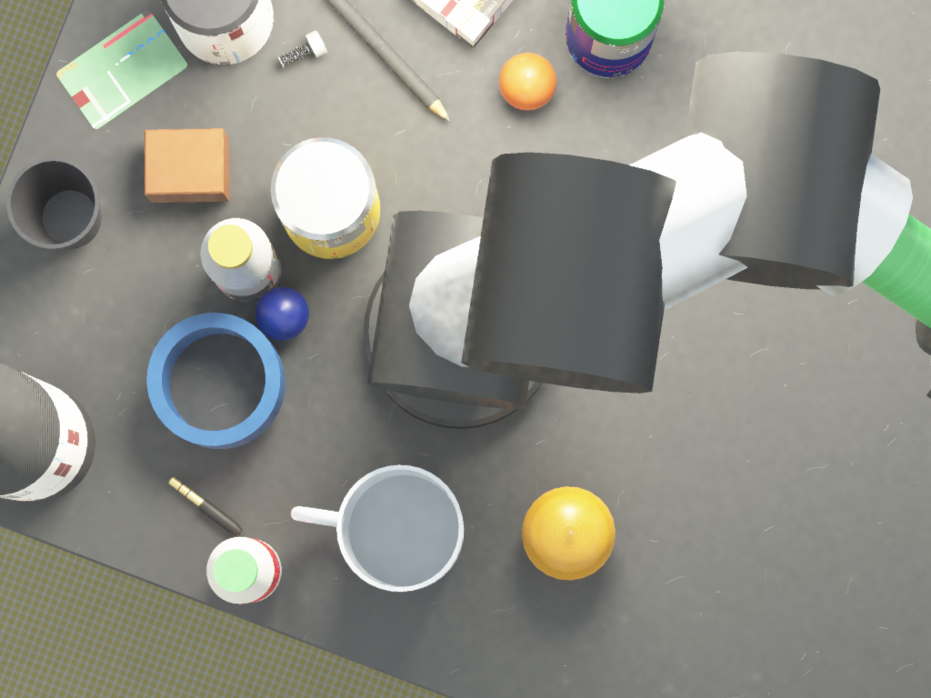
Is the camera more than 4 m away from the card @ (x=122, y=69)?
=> No.
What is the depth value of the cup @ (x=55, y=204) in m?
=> The cup @ (x=55, y=204) is at a depth of 1.83 m.
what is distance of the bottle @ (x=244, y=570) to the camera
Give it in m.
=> In this image, the depth of the bottle @ (x=244, y=570) is roughly 1.70 m.
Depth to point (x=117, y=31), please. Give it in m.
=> The image puts point (x=117, y=31) at a depth of 1.85 m.
